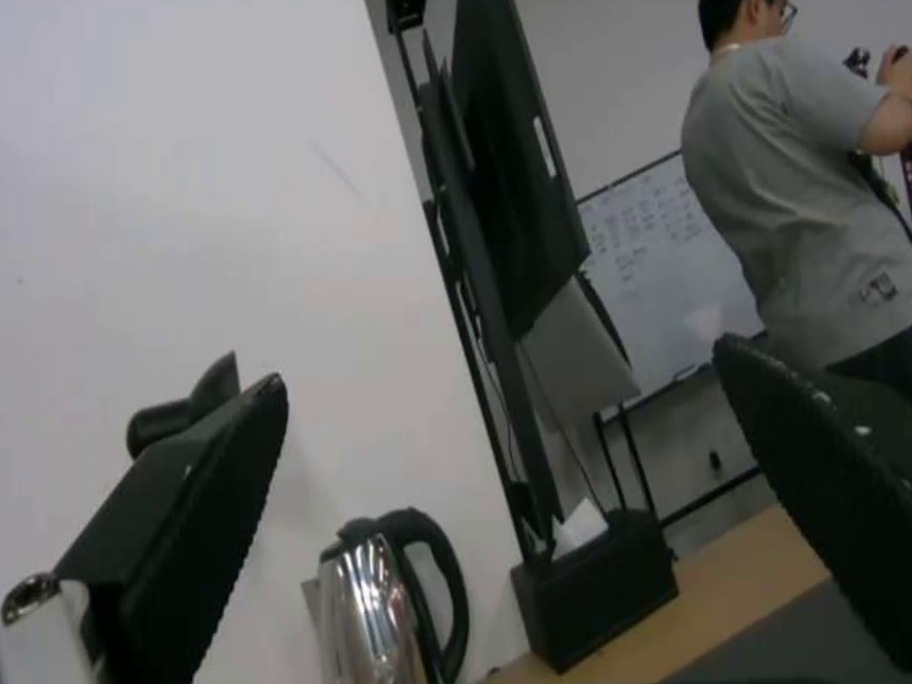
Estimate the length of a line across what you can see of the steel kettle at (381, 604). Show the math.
Physical size ≈ 20.5 cm
Endpoints: (320, 604), (467, 604)
Size in pixels = 467 - 320 = 147 px
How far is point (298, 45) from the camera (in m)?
0.905
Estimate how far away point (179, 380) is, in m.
0.822
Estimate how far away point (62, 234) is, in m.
0.845
